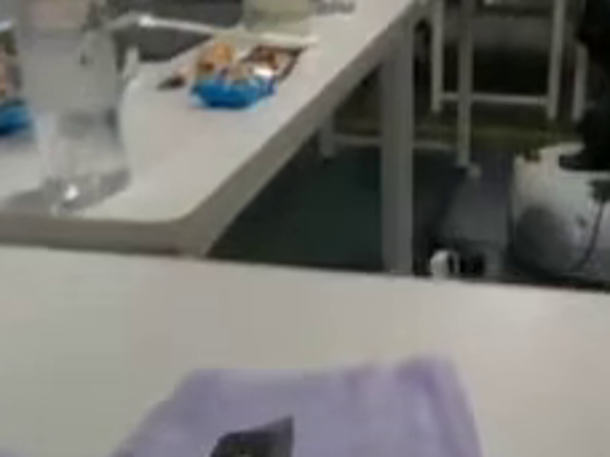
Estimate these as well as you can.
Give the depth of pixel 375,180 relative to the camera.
about 306.1 cm
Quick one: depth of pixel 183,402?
about 48.3 cm
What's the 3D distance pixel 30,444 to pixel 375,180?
about 264.1 cm
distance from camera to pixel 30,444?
about 46.2 cm
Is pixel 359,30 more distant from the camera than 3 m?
no
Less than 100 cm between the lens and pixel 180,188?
yes
